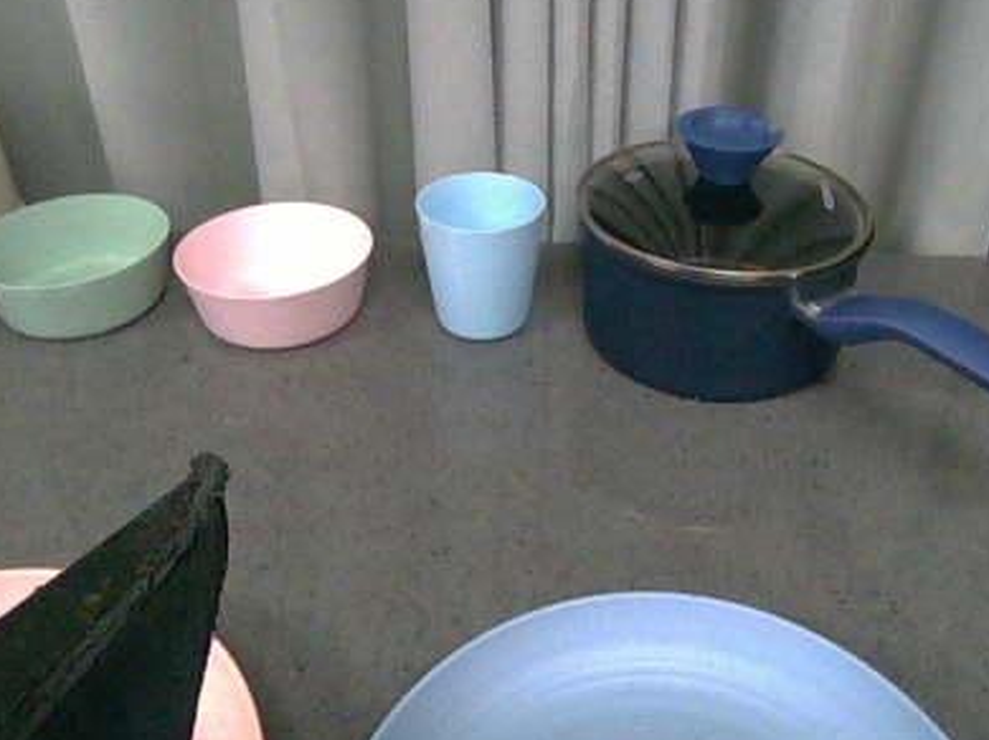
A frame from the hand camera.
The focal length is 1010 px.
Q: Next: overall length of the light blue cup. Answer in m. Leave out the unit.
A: 0.105
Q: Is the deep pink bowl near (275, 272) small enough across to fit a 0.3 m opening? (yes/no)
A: Yes.
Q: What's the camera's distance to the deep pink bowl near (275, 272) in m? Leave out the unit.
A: 0.652
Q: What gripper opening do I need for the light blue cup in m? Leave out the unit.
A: 0.064
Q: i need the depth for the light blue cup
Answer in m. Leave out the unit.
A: 0.581
